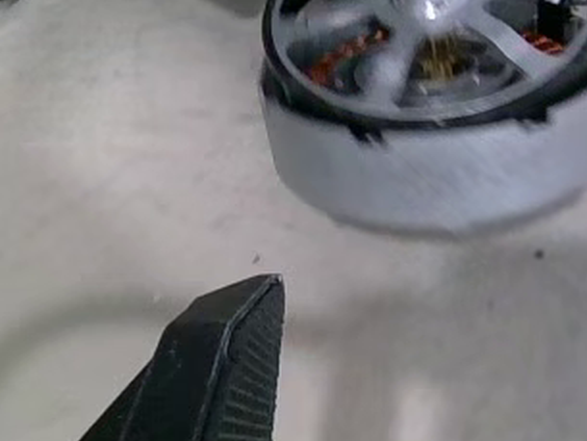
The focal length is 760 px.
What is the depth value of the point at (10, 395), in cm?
around 17.0 cm
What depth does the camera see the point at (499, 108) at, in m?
around 0.162 m
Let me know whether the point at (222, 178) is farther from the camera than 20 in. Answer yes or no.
no
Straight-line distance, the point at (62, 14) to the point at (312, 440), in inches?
around 6.2 in
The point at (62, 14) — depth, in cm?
around 24.1 cm
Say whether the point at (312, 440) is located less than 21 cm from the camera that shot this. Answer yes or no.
yes
